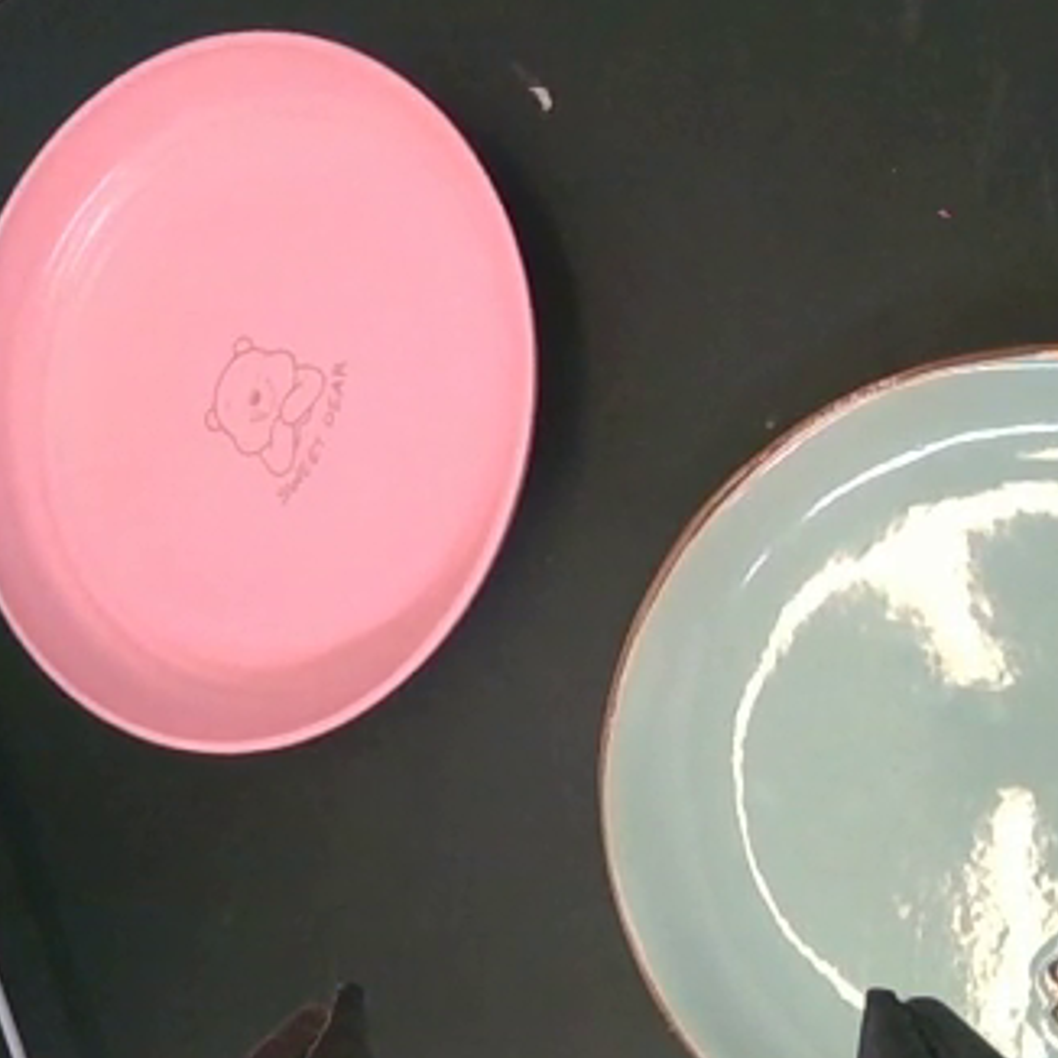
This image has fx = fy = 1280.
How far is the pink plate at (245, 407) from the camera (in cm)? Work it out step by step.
True size ≈ 19.8 cm
Opposite edges: (245, 34), (245, 748)
Size in pixels = 748 - 34 = 714 px
Depth = focal length * true size / size in pixels = 1280 * 19.8 / 714 = 35.5 cm
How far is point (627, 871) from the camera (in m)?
0.31
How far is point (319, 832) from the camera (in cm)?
37.3
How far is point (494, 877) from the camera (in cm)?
35.0
